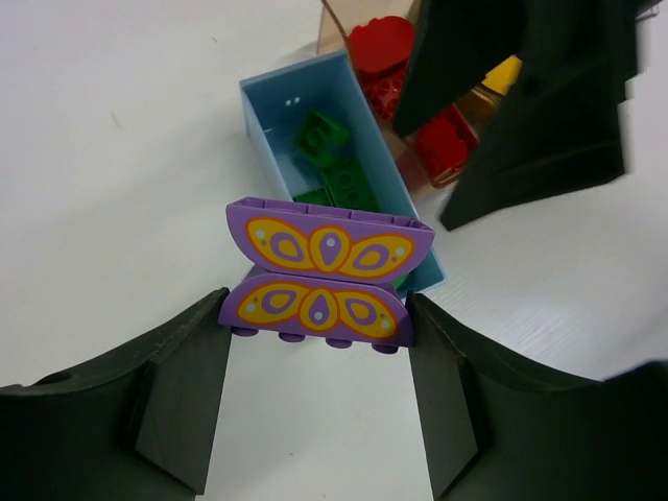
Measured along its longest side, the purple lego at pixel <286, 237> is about 6.0 cm.
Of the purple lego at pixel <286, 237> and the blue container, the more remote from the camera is the blue container.
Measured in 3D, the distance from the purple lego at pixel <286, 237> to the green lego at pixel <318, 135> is 19.4 cm.
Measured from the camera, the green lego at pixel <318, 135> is 30.0 cm away.
